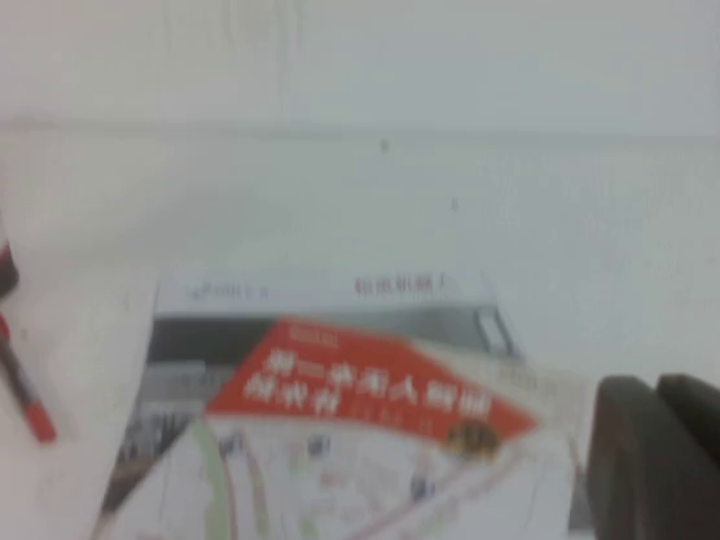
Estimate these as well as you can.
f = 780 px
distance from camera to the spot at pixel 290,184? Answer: 61.1 cm
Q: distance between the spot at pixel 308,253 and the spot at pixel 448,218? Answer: 11.1 cm
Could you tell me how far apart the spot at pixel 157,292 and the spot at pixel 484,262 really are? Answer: 20.6 cm
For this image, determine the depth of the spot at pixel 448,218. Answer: 55.9 cm
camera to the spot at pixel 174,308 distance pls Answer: 45.1 cm
